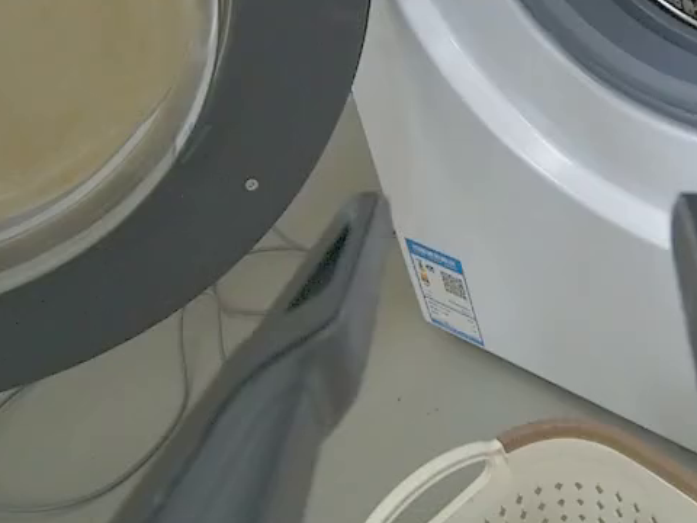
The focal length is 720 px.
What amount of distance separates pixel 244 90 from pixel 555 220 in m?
0.22

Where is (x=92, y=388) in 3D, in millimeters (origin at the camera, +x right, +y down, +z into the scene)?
(-265, 131, 861)

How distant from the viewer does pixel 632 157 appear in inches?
16.29

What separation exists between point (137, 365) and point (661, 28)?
0.68m

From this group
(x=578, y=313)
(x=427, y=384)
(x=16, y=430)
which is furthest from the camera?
(x=16, y=430)

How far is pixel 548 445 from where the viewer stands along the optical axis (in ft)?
1.46

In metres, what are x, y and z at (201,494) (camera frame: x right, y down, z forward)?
(-0.013, 0.021, 0.074)

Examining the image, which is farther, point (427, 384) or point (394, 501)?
point (427, 384)

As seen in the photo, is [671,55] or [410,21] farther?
[410,21]

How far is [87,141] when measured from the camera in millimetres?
437

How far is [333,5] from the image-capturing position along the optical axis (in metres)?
0.43

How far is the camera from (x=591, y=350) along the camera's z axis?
54.4 centimetres

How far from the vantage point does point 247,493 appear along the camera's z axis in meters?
0.08

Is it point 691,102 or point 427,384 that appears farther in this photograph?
point 427,384

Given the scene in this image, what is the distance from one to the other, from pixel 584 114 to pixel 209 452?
39.5 cm

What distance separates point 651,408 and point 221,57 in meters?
0.40

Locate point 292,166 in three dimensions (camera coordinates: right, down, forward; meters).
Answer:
(-0.034, -0.062, 0.474)

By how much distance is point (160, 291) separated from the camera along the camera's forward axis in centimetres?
48.0

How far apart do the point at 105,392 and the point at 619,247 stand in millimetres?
602

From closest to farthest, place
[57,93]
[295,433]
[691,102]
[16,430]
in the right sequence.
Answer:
1. [295,433]
2. [691,102]
3. [57,93]
4. [16,430]

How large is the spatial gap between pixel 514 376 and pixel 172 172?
37.7 centimetres

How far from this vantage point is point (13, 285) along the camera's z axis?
448 millimetres

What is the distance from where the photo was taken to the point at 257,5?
41.7cm
